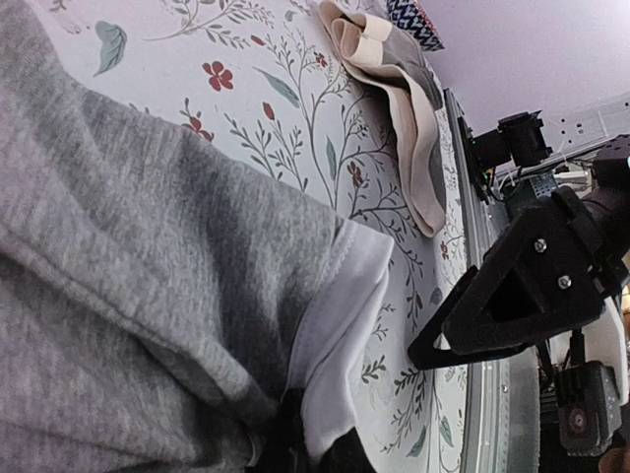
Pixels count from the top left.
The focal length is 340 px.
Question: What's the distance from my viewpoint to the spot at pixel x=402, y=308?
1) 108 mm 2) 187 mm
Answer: 2

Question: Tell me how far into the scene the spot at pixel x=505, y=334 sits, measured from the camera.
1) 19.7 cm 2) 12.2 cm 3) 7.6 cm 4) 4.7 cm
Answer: 2

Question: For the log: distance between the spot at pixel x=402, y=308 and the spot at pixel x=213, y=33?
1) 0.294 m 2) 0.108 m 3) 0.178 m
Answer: 3

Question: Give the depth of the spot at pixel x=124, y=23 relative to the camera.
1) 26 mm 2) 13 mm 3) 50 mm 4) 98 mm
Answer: 4

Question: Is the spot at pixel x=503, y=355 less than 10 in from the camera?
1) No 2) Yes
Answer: 2

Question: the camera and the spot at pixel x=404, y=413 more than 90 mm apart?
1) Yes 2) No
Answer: 1

